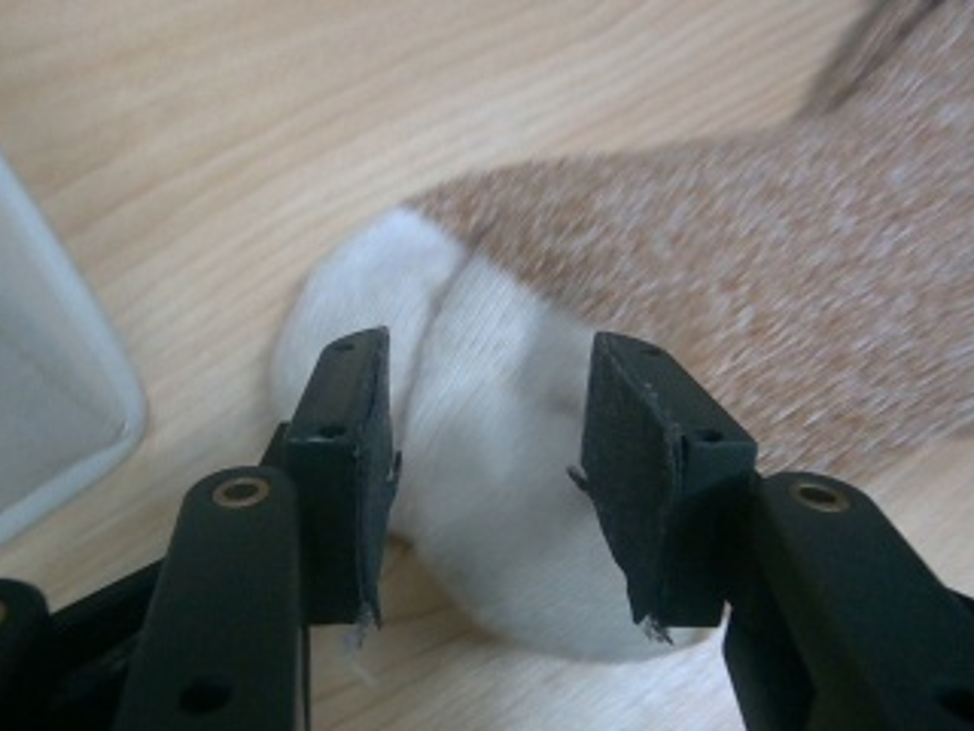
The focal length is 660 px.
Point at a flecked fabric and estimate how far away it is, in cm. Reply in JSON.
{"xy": [777, 251], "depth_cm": 17.5}
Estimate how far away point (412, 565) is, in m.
0.140
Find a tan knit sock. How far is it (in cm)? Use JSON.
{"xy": [835, 254], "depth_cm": 17.7}
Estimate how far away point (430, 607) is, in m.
0.139
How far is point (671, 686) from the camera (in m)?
0.138
